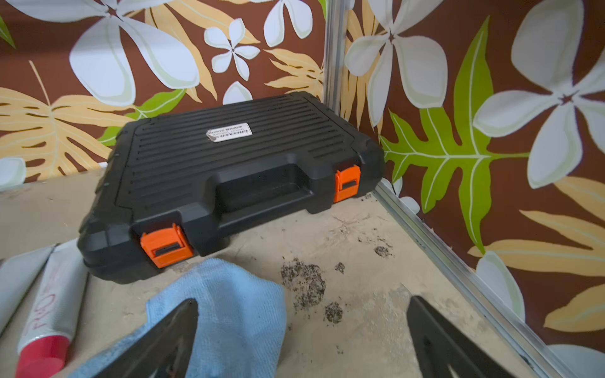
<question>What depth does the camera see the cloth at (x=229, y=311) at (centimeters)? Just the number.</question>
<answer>18.0</answer>
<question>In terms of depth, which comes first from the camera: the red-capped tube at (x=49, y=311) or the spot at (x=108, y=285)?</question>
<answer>red-capped tube at (x=49, y=311)</answer>
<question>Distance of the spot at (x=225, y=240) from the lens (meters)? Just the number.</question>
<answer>0.260</answer>
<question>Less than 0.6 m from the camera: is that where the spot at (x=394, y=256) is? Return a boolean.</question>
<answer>true</answer>
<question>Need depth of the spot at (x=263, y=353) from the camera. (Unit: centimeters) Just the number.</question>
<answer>16.6</answer>
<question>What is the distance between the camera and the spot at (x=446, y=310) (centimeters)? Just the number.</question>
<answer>21.9</answer>
